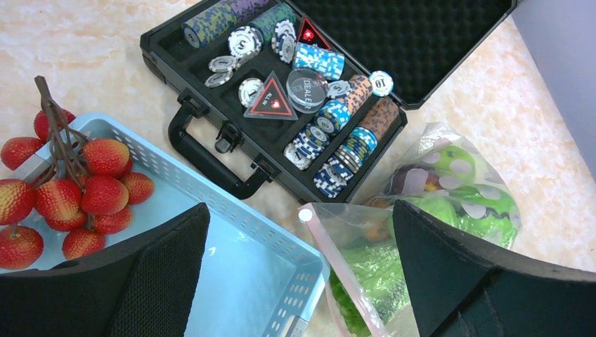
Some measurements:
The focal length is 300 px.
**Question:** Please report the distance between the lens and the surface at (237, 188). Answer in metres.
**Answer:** The camera is separated from the surface at (237, 188) by 0.381 m.

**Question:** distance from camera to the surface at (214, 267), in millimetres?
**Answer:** The distance from the camera to the surface at (214, 267) is 358 mm.

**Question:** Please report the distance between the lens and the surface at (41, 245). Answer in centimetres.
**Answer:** Relative to the camera, the surface at (41, 245) sits at a depth of 28.0 cm.

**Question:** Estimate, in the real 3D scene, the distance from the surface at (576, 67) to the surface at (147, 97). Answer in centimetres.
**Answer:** Between the surface at (576, 67) and the surface at (147, 97), the distance is 89.8 cm.

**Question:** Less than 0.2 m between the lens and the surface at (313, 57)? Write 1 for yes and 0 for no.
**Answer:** 0

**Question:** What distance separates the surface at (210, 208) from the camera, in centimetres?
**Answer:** The surface at (210, 208) appears at a camera distance of 36.9 cm.

